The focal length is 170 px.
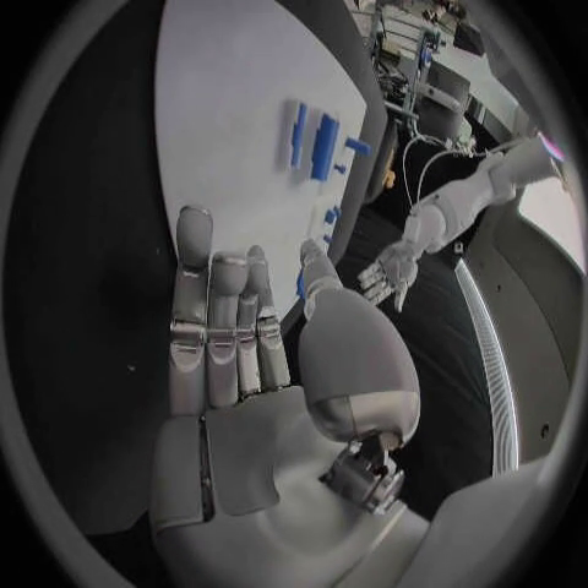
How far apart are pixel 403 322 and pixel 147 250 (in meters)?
1.44

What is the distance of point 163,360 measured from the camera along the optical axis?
12.8cm

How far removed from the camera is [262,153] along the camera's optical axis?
124 mm

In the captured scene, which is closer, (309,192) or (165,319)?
(165,319)

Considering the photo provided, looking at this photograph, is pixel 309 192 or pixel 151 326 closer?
pixel 151 326

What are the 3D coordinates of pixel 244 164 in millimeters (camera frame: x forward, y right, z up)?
(116, -37, 84)

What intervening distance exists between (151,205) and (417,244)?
1.629 feet

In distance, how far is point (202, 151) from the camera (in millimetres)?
84

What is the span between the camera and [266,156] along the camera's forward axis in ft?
0.42

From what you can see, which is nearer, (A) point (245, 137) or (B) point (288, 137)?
(A) point (245, 137)

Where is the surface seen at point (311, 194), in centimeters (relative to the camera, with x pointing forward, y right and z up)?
(23.0, 3.4, 12.0)

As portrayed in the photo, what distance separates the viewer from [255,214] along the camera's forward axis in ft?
0.51

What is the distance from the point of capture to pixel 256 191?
14.3 centimetres

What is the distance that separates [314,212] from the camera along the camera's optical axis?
26.7 centimetres

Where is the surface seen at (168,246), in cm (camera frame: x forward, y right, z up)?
(9.5, -8.5, 2.6)

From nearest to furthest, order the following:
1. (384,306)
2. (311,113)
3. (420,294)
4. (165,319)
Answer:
(165,319)
(311,113)
(384,306)
(420,294)

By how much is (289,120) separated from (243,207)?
0.08 meters

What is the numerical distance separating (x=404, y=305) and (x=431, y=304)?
1.590ft

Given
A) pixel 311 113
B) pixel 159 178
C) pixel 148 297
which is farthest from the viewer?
pixel 311 113

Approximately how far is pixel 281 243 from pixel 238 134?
0.14 m

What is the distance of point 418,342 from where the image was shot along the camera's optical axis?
1.01m

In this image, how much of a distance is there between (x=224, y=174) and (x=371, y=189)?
156.0cm

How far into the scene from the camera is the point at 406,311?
3.906 feet
